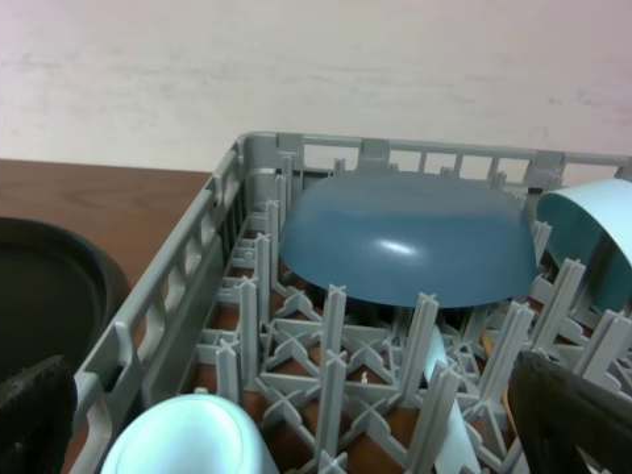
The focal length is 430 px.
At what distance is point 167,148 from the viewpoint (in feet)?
1.985

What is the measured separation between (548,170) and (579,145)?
146 millimetres

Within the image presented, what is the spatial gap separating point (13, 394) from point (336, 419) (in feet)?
0.601

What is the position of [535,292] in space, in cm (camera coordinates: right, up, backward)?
(18.9, -4.8, -37.8)

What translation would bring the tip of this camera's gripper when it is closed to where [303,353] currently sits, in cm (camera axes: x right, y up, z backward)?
(-0.4, -4.9, -21.1)

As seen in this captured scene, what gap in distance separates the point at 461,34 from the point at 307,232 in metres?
0.367

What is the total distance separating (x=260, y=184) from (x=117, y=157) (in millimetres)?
270

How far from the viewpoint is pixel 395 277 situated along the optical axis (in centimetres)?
26.7

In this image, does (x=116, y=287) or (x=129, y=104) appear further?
(x=129, y=104)

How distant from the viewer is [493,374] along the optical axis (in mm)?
91

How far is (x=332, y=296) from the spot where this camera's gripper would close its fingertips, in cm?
16.3

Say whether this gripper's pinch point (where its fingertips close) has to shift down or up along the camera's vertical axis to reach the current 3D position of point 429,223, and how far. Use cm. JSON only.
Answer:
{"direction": "up", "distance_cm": 4.3}

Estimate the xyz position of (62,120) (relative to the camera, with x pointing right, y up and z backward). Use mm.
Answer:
(-365, 168, -591)

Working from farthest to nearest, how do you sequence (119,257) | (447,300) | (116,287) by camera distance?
(119,257)
(116,287)
(447,300)

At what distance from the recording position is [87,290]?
1.193 ft

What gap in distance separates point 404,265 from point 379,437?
10.7 centimetres

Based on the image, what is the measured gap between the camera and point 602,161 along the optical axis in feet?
1.551

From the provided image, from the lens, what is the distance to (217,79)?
1.820ft

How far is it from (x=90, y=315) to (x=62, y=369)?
294mm

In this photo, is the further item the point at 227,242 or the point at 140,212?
the point at 140,212

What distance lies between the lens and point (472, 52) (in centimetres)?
52.5

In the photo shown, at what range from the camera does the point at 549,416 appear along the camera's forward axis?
0.072 metres

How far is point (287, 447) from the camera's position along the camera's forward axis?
0.255m

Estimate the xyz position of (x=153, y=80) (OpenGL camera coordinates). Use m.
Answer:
(-0.218, 0.209, -0.559)

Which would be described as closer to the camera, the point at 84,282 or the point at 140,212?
the point at 84,282

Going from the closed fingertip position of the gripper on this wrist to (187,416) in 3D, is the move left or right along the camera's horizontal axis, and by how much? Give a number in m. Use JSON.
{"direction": "left", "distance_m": 0.043}

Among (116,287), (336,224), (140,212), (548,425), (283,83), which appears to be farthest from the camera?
(283,83)
